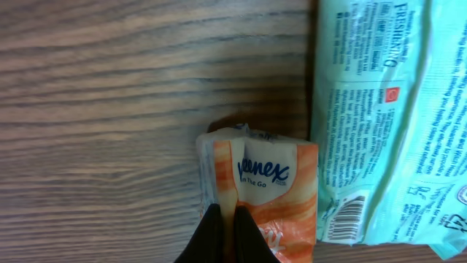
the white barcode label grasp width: 0.5 inches
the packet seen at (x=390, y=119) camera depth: 3.5 inches
